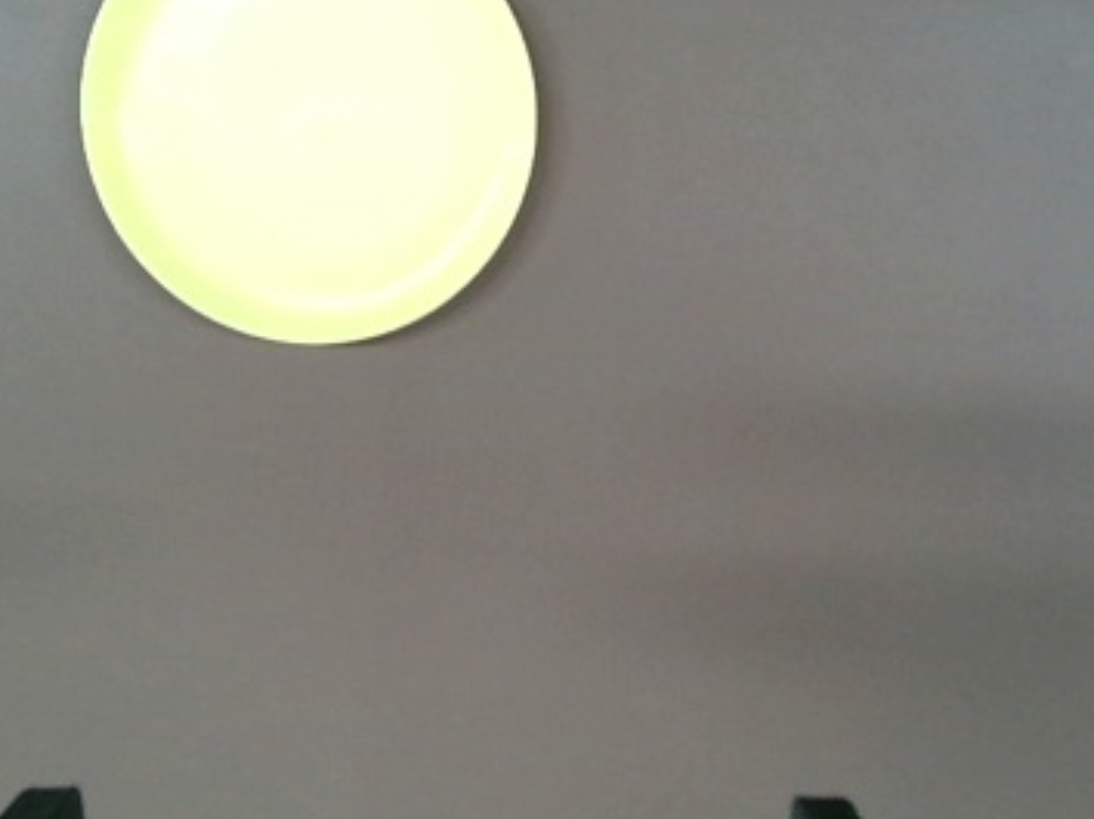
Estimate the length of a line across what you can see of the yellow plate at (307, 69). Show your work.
Actual size ≈ 18.5 cm
Edge pixels: (81, 111), (533, 111)
Apparent size = 533 - 81 = 452 px
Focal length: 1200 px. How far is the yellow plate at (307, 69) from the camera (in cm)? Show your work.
Depth = focal length × actual size / apparent size = 1200 × 18.5 / 452 = 49.1 cm
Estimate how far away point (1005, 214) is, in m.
0.512
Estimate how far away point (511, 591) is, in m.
0.543
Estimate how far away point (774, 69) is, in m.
0.501
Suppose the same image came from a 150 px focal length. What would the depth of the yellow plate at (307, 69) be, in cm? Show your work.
Depth = focal length × actual size / apparent size = 150 × 18.5 / 452 = 6.1 cm
